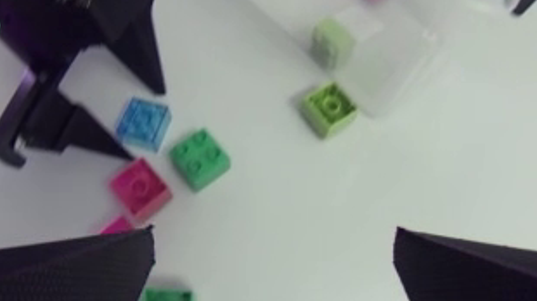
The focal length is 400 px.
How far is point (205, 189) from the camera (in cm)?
28.0
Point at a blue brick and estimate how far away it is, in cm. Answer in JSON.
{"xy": [142, 121], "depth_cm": 28.1}
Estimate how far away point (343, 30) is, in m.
0.28
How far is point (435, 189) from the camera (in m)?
0.30
